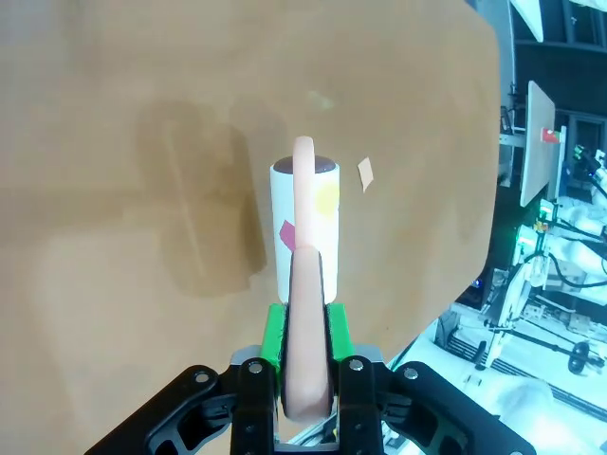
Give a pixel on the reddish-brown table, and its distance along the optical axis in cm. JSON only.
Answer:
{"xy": [143, 95], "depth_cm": 18.5}

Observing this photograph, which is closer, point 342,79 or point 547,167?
point 342,79

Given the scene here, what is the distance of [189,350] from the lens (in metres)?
0.249

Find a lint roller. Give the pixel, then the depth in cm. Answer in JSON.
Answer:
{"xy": [322, 209], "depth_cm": 17.9}

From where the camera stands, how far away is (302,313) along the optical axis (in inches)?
5.25

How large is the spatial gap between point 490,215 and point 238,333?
695 mm

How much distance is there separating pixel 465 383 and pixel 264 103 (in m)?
0.707

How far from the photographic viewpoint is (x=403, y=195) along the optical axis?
42.1 cm

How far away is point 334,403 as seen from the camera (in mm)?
106

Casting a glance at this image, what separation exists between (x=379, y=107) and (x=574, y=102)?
4435 mm

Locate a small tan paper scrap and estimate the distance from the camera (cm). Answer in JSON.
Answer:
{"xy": [365, 172], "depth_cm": 35.5}

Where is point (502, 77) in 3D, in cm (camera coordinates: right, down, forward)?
(229.9, -179.7, 321.0)

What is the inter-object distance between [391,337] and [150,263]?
1.261 ft

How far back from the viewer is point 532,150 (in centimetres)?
133.8

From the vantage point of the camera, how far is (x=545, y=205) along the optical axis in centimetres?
196.4

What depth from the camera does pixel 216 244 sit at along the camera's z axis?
0.813ft

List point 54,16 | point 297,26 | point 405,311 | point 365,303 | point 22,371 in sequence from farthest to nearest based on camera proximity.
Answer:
point 405,311 → point 365,303 → point 297,26 → point 22,371 → point 54,16

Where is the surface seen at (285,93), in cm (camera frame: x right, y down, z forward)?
(-1.4, -11.2, 26.1)

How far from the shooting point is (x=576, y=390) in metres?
2.392

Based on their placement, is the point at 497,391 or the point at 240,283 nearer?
the point at 240,283
